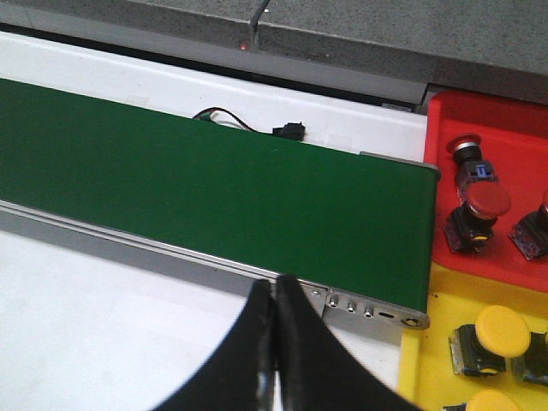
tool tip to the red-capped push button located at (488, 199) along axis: 0.258 m
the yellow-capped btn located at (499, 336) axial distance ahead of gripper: 0.156 m
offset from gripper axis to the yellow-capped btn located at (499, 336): right by 0.161 m / down by 0.132 m
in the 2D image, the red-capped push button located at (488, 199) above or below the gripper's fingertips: above
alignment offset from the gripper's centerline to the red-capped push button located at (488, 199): right by 0.189 m / down by 0.065 m
